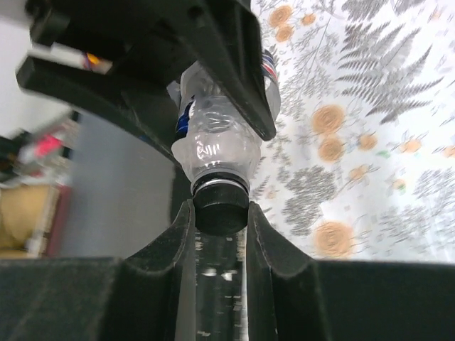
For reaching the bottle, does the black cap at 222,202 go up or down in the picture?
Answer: Up
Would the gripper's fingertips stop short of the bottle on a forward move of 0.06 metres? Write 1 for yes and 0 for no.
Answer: 0
